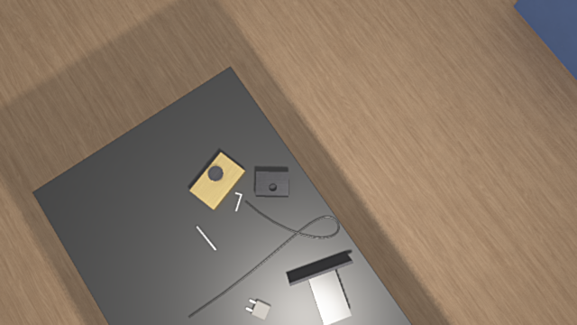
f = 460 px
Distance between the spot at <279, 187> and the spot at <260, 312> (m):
0.287 meters
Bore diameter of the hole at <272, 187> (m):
0.019 meters
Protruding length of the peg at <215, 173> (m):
0.012 meters
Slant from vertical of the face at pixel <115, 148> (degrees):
90 deg
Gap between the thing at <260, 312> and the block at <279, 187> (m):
0.236 meters
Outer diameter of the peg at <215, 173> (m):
0.037 meters
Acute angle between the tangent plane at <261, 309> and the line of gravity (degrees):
89 deg
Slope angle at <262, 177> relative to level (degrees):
0 deg
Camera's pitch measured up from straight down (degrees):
11 deg
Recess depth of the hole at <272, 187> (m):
0.017 meters
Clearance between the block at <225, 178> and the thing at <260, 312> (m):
0.221 meters
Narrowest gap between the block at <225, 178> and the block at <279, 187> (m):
0.027 meters
